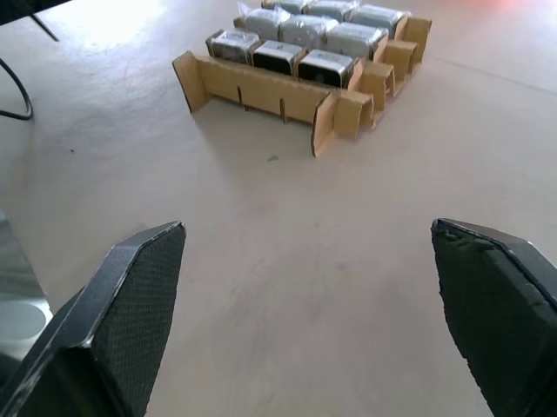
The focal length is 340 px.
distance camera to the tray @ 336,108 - 0.262 m.
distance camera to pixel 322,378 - 0.157 m.
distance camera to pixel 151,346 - 0.075 m.
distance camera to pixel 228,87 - 0.303 m.
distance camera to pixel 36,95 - 0.361 m.
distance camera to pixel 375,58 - 0.288 m.
